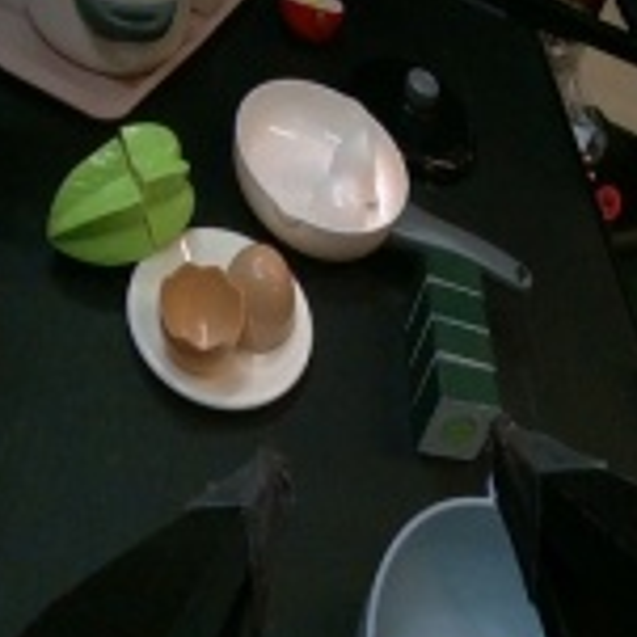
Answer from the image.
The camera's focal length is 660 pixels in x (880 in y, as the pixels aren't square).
Along the camera's viewing axis, the surface at (x=204, y=120) is 45.2 cm out.
Out of the grey bowl near (x=423, y=626) and the surface at (x=364, y=145), the one further from the camera is the surface at (x=364, y=145).
The actual distance between the grey bowl near (x=423, y=626) and the surface at (x=23, y=580) is close to 16.4 cm.
Measured in 3D, the distance from the surface at (x=318, y=390) to the surface at (x=428, y=137) is 20.6 cm.
The camera is separated from the surface at (x=23, y=580) by 26.6 cm.
